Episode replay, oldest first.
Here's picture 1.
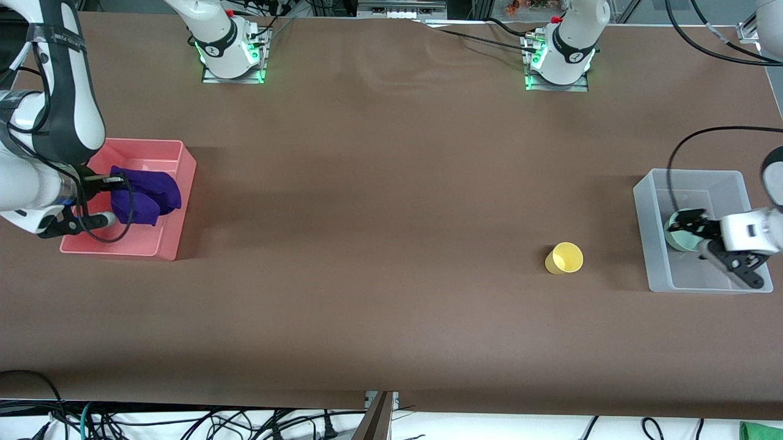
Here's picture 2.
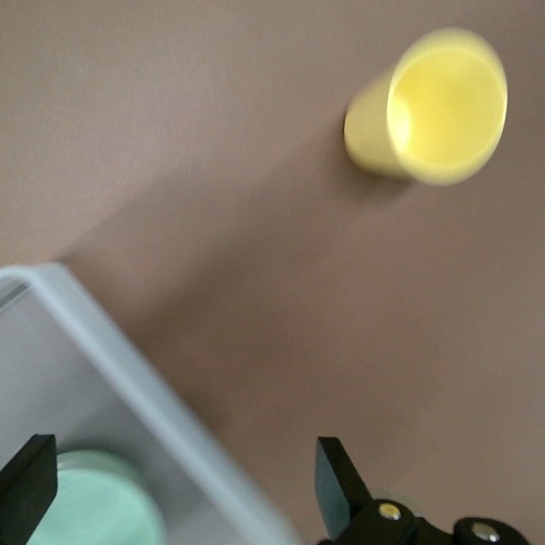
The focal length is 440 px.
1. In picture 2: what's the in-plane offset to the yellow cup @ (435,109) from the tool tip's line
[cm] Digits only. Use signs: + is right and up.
15.7, 16.3
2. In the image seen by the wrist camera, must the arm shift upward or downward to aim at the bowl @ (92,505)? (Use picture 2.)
down
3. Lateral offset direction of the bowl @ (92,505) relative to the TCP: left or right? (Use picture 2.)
left
